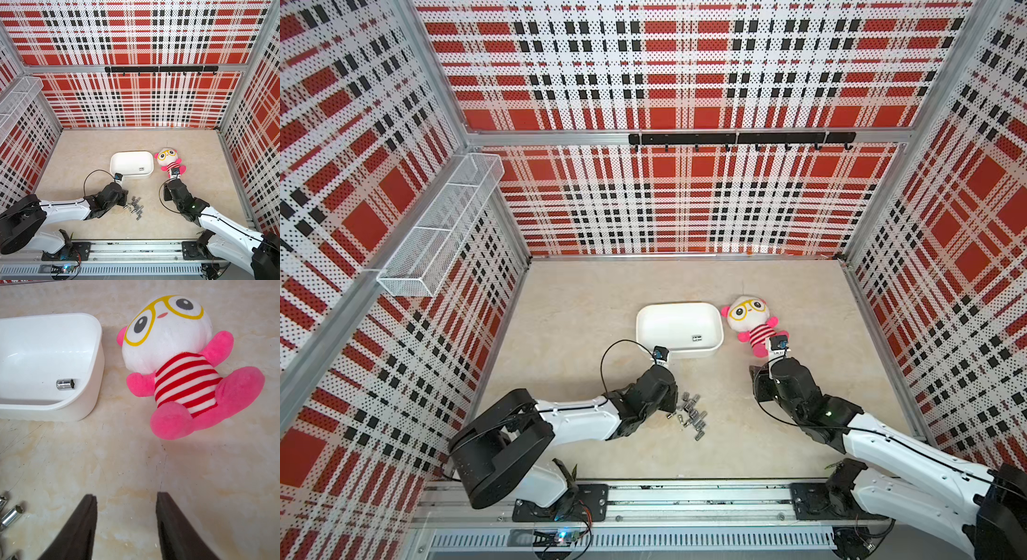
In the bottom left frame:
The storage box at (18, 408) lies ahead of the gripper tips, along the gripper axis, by 11 cm.
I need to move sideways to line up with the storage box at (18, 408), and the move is 13 cm to the left.
